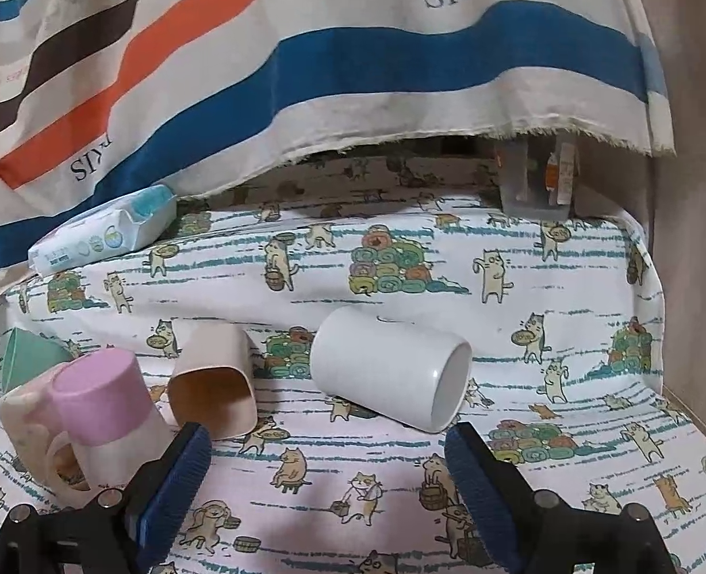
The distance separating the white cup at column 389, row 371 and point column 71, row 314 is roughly 39 cm.
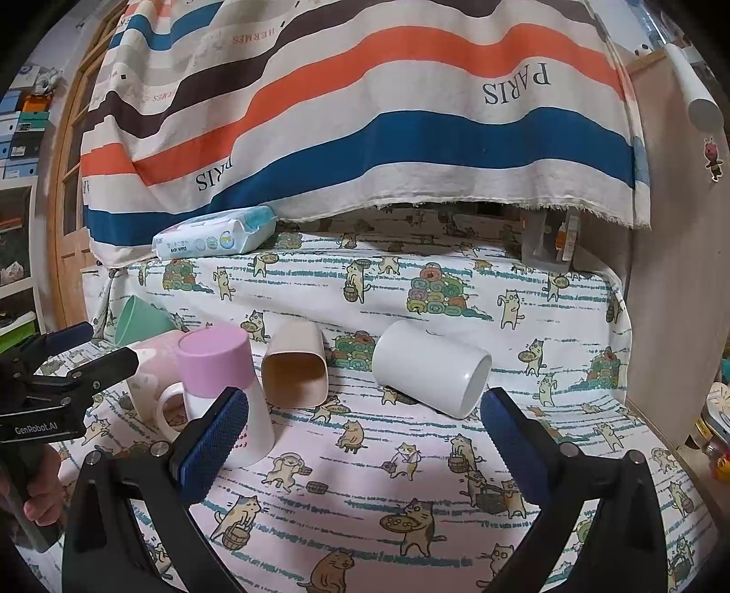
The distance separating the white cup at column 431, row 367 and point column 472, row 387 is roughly 5 cm.
